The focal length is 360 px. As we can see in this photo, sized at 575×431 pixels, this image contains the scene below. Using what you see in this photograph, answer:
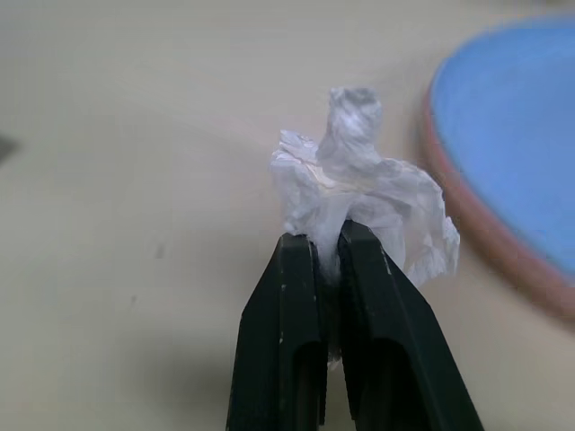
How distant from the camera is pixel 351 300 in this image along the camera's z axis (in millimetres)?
66

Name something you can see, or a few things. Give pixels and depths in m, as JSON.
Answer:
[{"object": "crumpled white tissue", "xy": [364, 193], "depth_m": 0.094}]

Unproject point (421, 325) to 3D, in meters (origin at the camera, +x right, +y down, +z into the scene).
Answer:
(0.024, 0.019, 0.061)

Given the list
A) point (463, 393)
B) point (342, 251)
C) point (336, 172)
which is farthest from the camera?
point (336, 172)

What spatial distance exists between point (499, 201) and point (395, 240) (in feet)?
0.20

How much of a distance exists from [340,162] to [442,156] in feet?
0.21

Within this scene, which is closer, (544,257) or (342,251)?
(342,251)

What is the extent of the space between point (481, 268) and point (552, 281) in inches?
0.84

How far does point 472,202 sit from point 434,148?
0.03 m

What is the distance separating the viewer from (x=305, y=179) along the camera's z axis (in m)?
0.09

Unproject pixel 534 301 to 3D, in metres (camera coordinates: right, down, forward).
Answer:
(0.083, 0.029, 0.117)

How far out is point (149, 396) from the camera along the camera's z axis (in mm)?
90

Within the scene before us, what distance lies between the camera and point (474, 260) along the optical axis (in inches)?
4.87

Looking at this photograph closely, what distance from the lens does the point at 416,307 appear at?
64mm

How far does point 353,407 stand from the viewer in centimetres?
6.9

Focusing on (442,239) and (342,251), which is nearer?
(342,251)

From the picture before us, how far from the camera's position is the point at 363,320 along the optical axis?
0.200 feet

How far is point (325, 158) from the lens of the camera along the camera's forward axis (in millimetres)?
97
